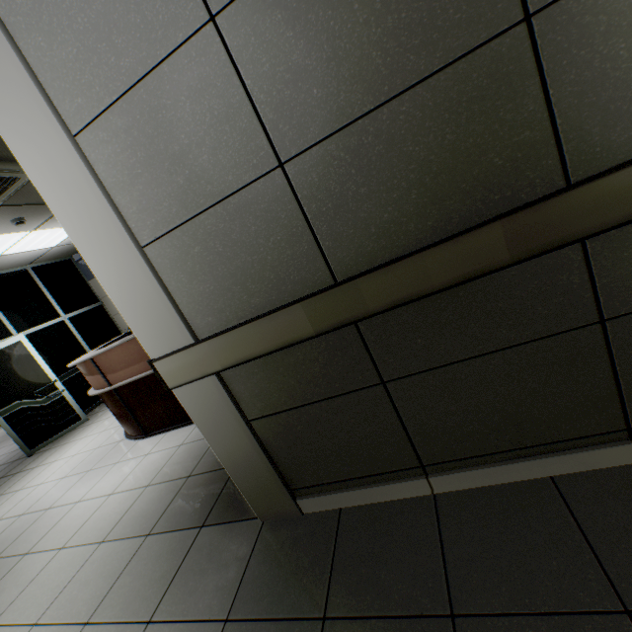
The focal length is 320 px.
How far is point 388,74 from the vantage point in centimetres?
99

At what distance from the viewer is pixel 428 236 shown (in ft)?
3.73

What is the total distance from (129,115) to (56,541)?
3408 millimetres

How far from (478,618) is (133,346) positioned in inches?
139

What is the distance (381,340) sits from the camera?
4.33ft

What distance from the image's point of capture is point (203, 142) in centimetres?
118

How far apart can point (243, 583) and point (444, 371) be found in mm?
1427

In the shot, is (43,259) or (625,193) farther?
(43,259)

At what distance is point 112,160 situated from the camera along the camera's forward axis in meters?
1.28

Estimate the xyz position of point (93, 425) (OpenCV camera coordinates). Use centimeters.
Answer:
(-400, 196, 568)

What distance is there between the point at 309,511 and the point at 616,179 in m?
1.94

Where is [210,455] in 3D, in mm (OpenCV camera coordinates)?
(-939, 1247, 2820)

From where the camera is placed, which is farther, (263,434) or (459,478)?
(263,434)

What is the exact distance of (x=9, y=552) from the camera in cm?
288

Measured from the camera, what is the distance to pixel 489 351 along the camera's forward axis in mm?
1242

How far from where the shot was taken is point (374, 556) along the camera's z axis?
139 centimetres

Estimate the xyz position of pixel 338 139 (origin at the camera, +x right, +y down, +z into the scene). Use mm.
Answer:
(76, -605, 1085)

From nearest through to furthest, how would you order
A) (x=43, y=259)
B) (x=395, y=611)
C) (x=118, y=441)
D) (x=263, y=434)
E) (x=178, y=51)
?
(x=178, y=51), (x=395, y=611), (x=263, y=434), (x=118, y=441), (x=43, y=259)

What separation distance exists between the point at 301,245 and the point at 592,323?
109 centimetres

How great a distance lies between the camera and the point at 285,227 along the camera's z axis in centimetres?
123

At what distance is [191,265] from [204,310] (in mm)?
212

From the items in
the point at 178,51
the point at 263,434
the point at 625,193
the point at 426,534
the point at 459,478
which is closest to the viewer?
the point at 625,193
